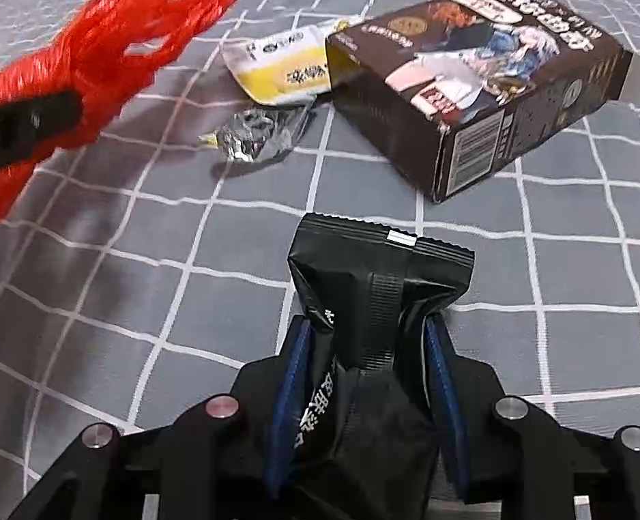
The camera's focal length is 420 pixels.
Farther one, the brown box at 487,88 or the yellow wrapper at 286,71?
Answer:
the yellow wrapper
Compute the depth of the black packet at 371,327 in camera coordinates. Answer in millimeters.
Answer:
110 mm
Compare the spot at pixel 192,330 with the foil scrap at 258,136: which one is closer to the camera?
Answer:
the spot at pixel 192,330
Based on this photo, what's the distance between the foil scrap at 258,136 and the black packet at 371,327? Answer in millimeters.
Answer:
133 mm
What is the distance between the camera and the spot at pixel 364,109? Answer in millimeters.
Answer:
190 mm
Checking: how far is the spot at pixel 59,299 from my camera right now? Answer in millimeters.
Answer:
171 mm
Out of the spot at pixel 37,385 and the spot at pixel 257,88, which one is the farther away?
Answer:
the spot at pixel 257,88
